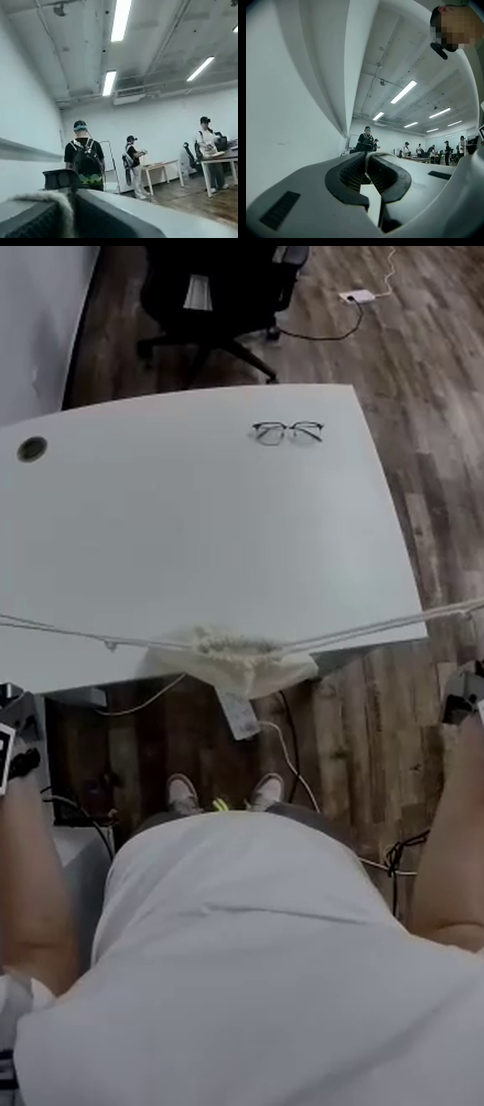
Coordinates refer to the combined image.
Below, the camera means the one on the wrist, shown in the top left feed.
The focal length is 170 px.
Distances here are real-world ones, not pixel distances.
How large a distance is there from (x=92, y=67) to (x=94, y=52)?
510mm

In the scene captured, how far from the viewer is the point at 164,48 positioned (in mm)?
3516

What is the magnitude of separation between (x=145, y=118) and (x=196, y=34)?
2.625 m

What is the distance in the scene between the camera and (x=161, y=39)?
10.853ft

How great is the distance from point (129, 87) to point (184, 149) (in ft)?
8.103

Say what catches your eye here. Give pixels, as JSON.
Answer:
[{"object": "cord", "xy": [68, 220]}]

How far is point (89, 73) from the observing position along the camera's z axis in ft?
12.037

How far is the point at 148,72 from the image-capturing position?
174.37 inches

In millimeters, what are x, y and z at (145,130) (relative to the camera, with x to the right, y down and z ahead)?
(792, 340, 4979)

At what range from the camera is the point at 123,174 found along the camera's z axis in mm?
4678

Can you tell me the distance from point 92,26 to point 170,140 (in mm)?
3877

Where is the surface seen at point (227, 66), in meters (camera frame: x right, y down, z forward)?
(3.683, -1.623, 5.149)

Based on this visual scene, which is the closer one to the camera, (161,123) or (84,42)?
(84,42)

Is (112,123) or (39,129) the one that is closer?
(39,129)

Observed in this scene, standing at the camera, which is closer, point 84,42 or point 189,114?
point 84,42

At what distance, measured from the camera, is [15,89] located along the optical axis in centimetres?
157.6

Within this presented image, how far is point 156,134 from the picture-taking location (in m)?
4.996

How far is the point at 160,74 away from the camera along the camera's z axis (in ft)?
16.119
